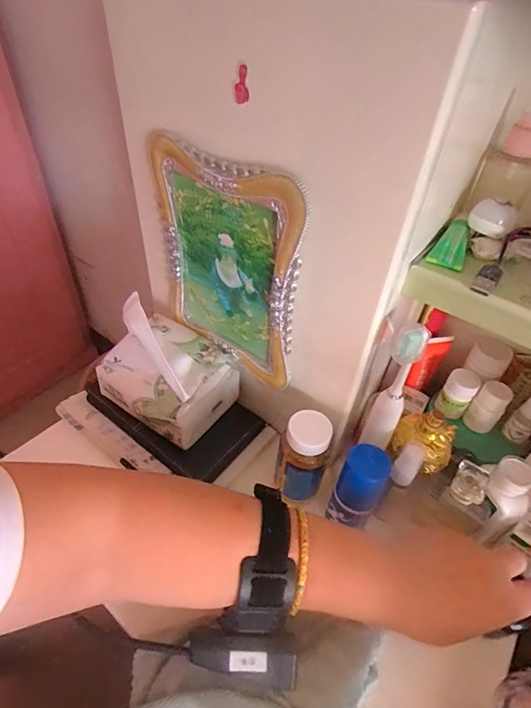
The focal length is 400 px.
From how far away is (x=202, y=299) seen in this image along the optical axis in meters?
0.397

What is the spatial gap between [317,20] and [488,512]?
40.8 centimetres

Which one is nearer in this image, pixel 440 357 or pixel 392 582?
pixel 392 582

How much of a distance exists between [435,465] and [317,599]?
164mm

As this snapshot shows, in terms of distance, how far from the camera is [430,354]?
1.354 ft

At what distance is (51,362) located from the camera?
105.1 cm

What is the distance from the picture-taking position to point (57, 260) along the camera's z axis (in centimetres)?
76.4

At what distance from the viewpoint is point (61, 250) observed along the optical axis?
0.734 m

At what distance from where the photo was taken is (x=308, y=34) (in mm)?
286

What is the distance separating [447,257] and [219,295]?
196 mm

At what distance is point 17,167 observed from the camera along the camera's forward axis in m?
0.496

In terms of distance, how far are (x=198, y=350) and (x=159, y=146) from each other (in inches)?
7.08

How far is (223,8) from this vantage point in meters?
0.239

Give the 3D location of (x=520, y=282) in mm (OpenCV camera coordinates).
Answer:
(172, -48, 269)

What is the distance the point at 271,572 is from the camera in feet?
0.818

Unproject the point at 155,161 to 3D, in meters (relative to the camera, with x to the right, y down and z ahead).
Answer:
(-0.090, -0.158, 0.327)

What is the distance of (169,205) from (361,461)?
0.274 meters

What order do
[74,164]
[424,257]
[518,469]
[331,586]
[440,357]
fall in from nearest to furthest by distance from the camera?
1. [331,586]
2. [424,257]
3. [518,469]
4. [440,357]
5. [74,164]

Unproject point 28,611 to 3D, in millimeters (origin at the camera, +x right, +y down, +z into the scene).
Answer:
(-132, 143, 222)

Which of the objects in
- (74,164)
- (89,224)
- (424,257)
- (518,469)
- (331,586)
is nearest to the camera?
(331,586)

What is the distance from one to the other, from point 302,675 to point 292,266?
283 mm

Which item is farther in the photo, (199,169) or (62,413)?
(62,413)
